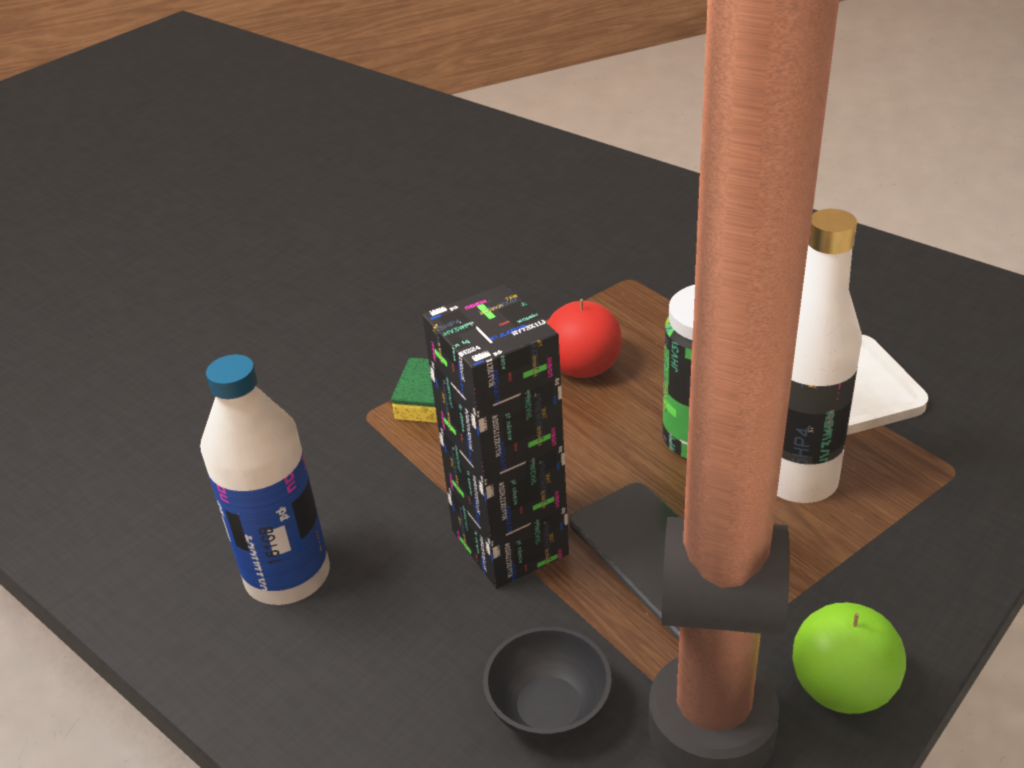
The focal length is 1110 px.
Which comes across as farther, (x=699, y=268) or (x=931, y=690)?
(x=931, y=690)

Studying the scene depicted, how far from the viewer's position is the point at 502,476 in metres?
0.744

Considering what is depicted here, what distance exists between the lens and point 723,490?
21.06 inches

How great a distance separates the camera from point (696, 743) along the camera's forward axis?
657 mm

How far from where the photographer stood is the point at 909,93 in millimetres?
3035

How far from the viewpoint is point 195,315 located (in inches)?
43.64

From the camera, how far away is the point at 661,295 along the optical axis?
108.3 centimetres

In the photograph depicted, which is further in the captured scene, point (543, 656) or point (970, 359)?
point (970, 359)

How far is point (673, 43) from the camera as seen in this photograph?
340.9 centimetres

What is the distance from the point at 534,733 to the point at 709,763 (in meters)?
0.105

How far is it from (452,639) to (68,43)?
96.05 inches

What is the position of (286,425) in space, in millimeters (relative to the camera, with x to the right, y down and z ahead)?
(-150, 28, 742)

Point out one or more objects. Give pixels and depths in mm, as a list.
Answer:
- bottle (262,487): 737 mm

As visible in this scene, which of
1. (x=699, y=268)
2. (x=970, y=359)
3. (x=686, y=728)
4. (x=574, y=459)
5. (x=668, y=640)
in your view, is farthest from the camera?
(x=970, y=359)

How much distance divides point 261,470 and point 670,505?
0.317 meters

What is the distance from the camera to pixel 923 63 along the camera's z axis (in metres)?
3.180

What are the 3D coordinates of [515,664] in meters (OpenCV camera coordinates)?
(0.002, 0.185, 0.735)

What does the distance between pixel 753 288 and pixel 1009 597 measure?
443mm
